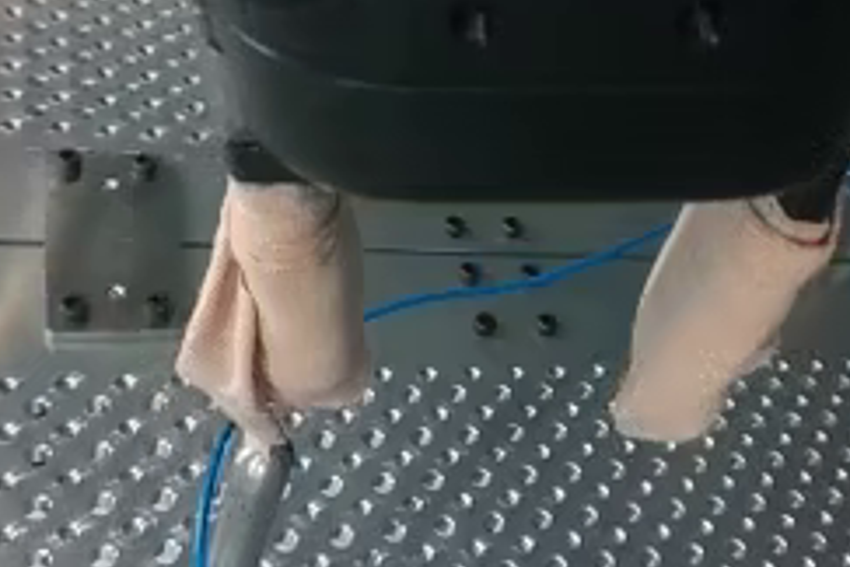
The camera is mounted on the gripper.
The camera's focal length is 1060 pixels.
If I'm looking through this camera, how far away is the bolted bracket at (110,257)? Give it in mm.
About 425 millimetres from the camera.
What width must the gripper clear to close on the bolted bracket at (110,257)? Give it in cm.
I'd say 5.0 centimetres.
